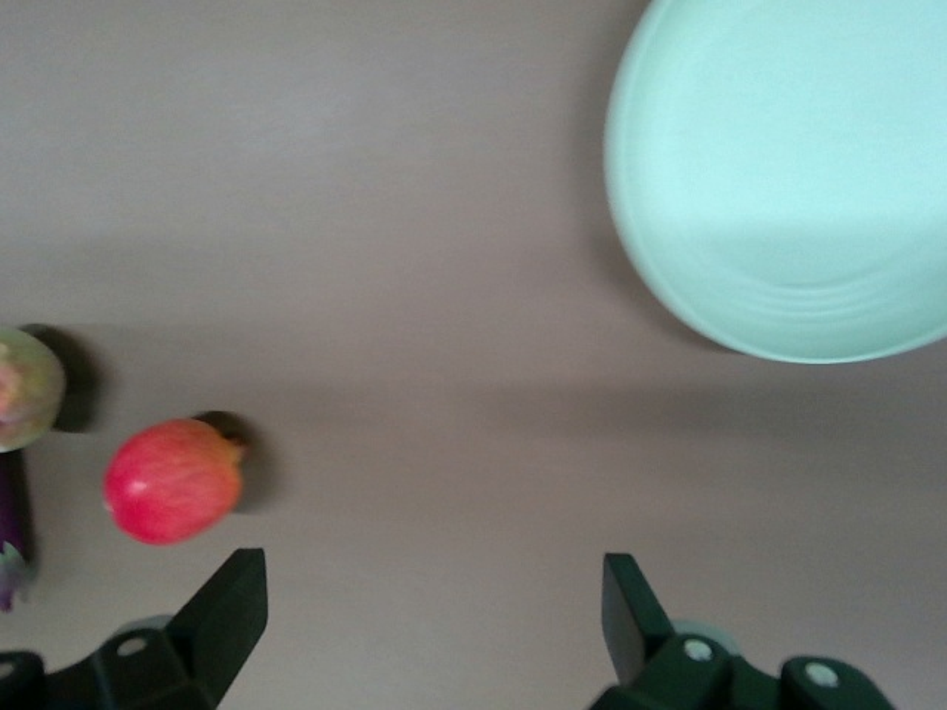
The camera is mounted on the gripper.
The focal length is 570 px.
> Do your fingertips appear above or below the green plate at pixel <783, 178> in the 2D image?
Below.
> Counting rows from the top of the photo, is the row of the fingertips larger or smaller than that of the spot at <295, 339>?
Larger.
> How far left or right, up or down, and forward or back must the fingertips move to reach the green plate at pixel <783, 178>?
Right: 173 mm; up: 137 mm; forward: 150 mm.
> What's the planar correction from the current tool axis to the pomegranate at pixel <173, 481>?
Left: 168 mm; down: 34 mm.
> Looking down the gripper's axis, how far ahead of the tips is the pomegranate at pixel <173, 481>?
172 mm.
